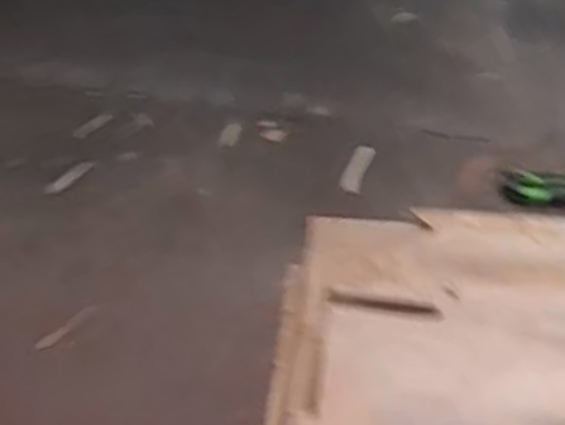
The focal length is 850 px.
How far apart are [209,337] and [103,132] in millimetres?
623

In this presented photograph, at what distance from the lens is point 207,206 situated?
6.398 feet

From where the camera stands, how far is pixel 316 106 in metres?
2.037

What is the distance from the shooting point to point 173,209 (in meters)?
1.951

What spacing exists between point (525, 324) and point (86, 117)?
1612mm

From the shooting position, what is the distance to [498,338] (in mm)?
578

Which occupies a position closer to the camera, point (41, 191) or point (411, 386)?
point (411, 386)

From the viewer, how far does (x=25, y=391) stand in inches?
64.80

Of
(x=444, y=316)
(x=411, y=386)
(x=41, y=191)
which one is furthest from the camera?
(x=41, y=191)

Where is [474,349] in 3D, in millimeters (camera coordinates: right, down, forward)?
(130, 93, 565)

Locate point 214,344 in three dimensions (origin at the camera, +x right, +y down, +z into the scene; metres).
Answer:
(-0.130, 0.254, 1.639)

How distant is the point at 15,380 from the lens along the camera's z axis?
164.7cm

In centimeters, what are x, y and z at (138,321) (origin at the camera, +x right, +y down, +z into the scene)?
(-28.0, 21.3, 167.1)

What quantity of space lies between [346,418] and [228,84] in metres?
1.607

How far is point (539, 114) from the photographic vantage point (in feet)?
6.493

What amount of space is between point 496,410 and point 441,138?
1.569 m

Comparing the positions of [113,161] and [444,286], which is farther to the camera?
[113,161]

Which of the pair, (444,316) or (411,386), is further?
(444,316)

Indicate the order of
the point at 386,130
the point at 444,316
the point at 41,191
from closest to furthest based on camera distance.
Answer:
the point at 444,316 → the point at 41,191 → the point at 386,130

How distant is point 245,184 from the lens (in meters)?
1.936

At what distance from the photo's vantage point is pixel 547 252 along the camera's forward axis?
680 mm

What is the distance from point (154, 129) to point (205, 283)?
19.29 inches

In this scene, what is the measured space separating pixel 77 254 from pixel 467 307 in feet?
4.159
